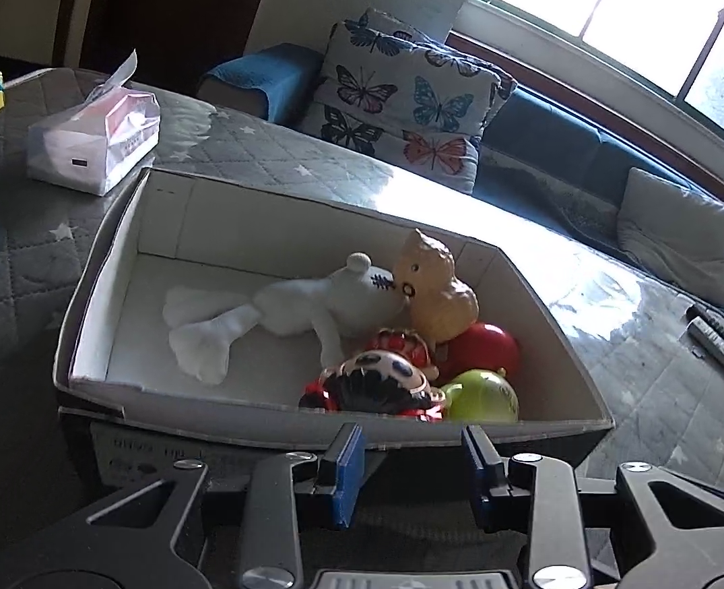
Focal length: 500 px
Distance of point (145, 490) from the lens? [cm] Leave out the unit.
8.3
For point (49, 96) and point (383, 265), whose distance to the camera is larger?
point (49, 96)
How far is point (382, 180) from where the picture was taken? [cm] Leave out the unit.
60.1
distance camera point (53, 182)
[cm] Leave out the unit.
36.9
Find out if point (257, 373) is farther than 17cm from the camera
Return a boolean.
true
